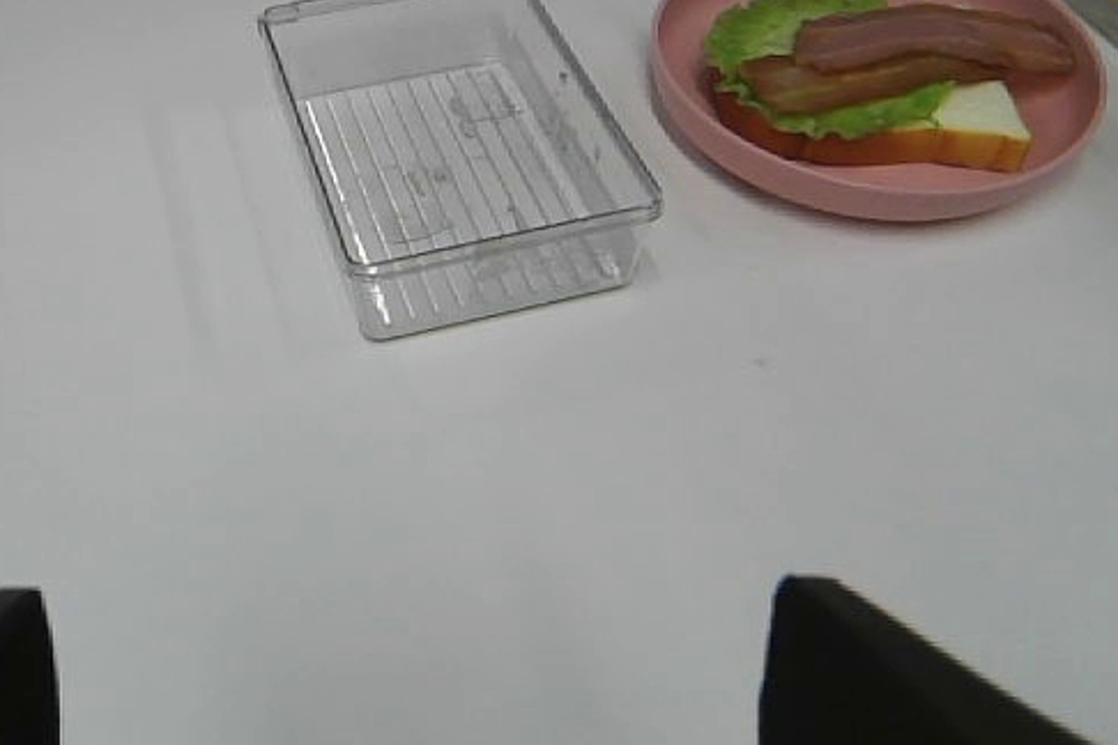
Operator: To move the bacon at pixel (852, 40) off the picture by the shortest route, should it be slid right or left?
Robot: Right.
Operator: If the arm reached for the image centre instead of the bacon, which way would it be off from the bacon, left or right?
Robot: Left.
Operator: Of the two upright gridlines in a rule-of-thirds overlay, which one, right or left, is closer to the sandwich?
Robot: Right.
